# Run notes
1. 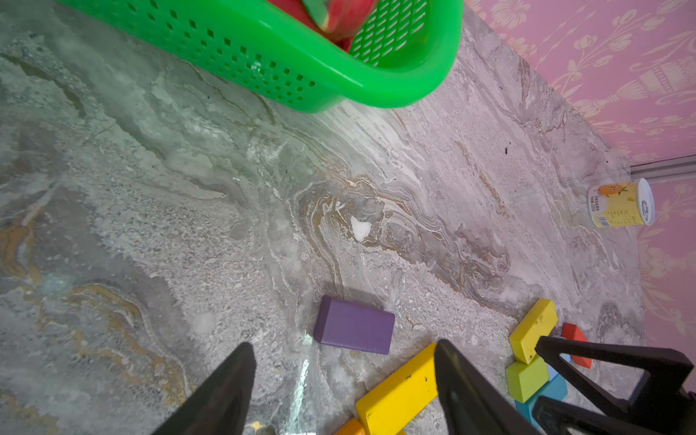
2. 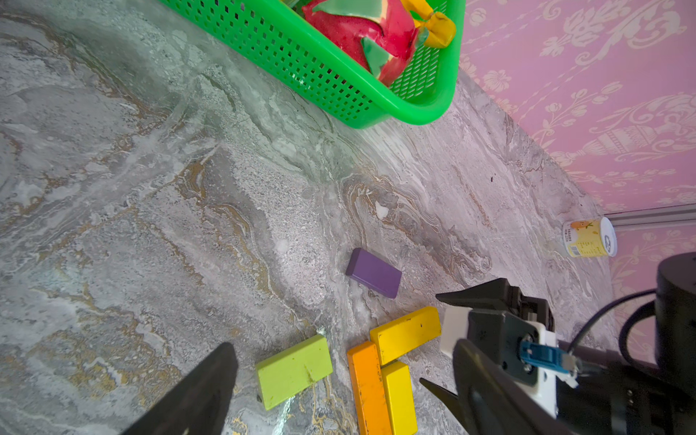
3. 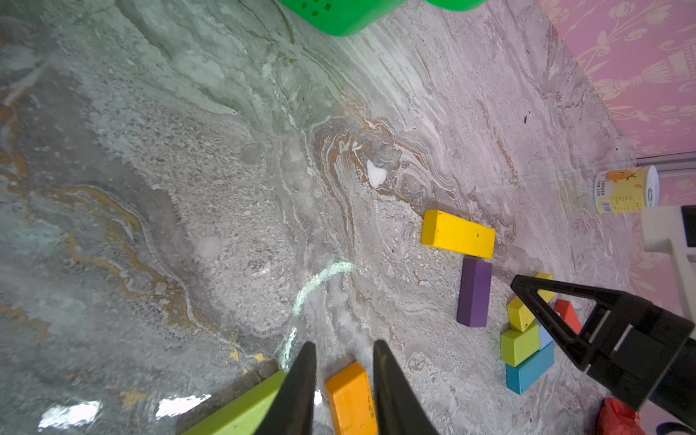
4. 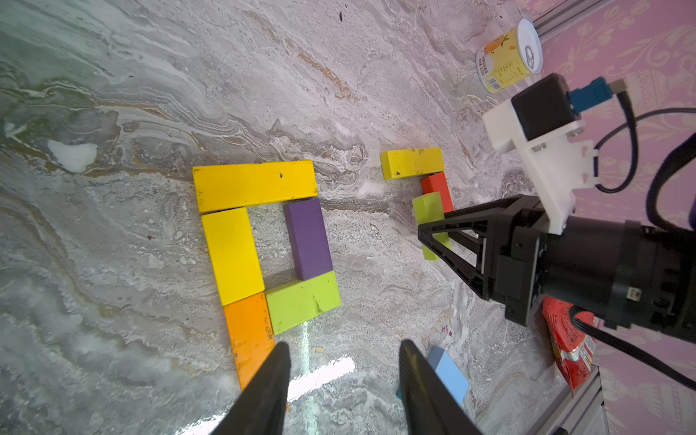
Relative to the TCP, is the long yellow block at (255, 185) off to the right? no
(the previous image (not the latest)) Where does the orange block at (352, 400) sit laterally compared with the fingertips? Maybe 5 millimeters right.
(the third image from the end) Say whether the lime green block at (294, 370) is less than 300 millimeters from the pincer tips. yes
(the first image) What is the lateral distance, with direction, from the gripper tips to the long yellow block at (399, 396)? Just about 43 millimeters right.
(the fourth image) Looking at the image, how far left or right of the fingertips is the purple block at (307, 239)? 31 millimeters left, more or less.
